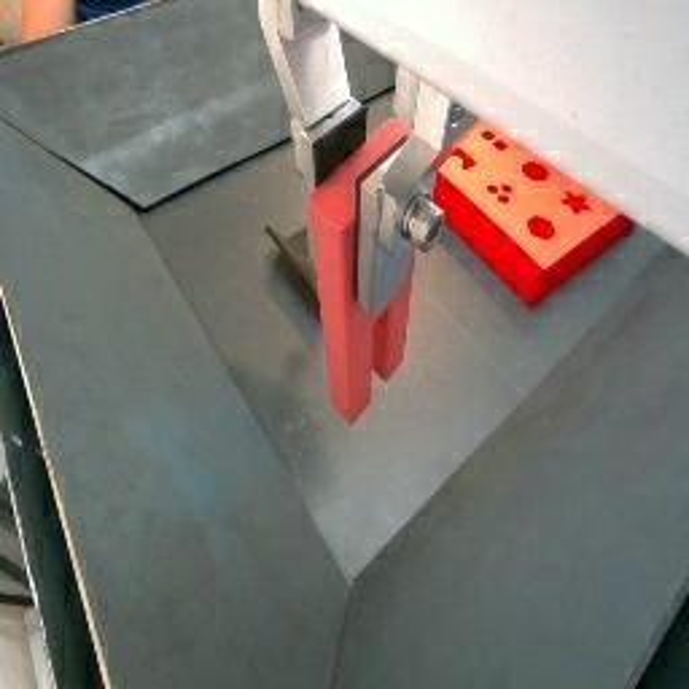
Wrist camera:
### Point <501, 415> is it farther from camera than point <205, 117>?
no

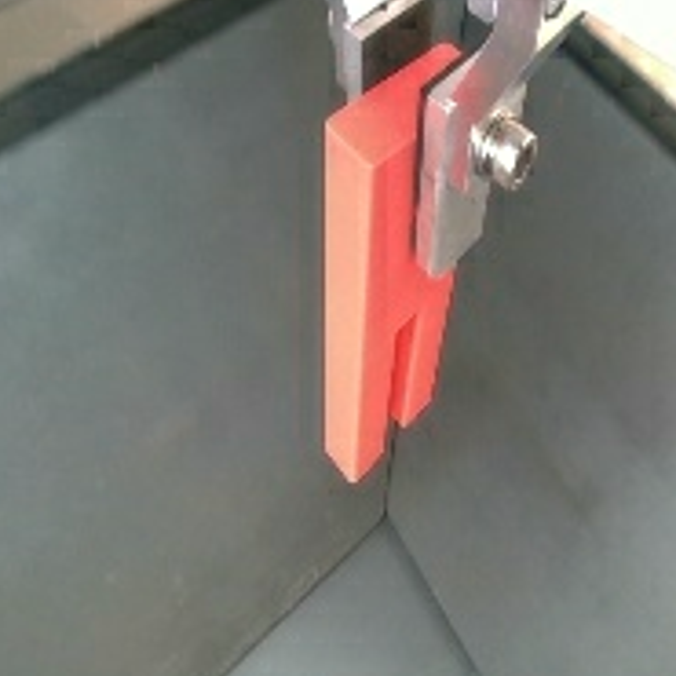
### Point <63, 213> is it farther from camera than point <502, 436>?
no

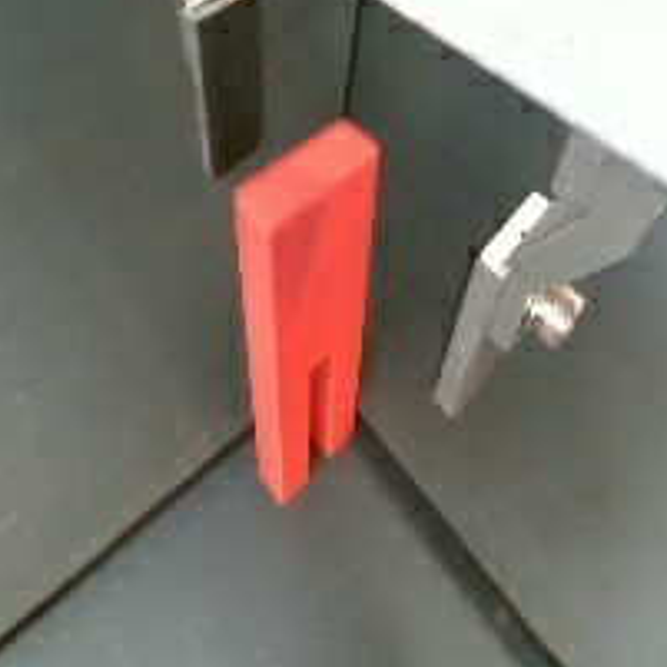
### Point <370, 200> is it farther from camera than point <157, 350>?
no

